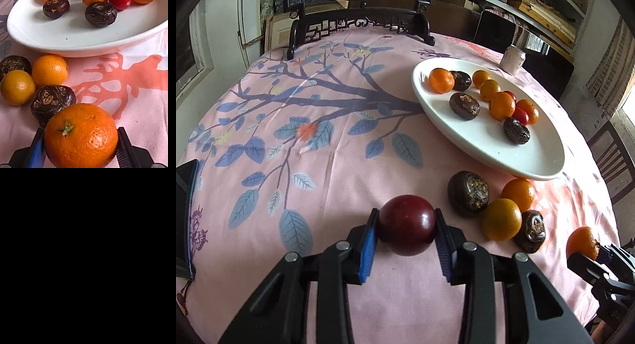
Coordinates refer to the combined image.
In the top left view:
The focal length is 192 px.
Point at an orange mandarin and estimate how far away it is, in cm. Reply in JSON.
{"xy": [80, 139], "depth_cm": 9.8}
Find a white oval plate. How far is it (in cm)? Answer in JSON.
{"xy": [53, 36], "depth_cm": 24.6}
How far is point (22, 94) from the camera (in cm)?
18.1
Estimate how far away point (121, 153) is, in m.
0.101
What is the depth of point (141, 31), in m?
0.212
